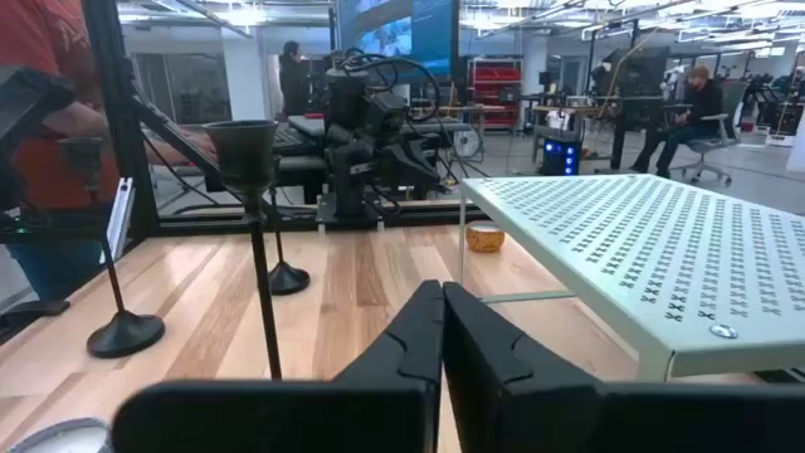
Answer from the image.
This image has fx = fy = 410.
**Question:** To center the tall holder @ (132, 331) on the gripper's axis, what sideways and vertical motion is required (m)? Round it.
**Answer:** 0.28 meters left; 0.18 meters down

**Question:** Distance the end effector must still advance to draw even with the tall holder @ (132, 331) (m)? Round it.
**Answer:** 0.25 meters

